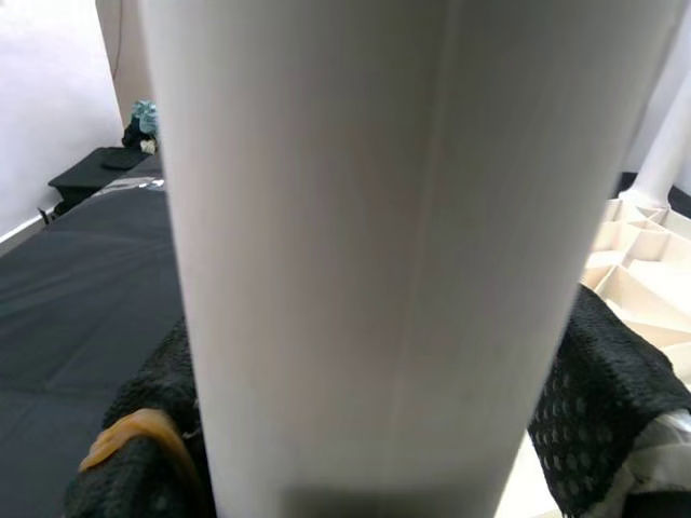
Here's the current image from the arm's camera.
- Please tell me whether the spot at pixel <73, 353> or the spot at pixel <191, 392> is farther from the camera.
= spot at pixel <73, 353>
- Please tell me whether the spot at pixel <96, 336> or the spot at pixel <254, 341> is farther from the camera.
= spot at pixel <96, 336>
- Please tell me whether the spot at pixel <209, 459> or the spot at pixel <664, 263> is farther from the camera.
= spot at pixel <664, 263>
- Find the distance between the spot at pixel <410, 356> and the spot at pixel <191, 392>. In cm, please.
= 3.2
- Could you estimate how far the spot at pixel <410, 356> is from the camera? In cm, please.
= 5.5
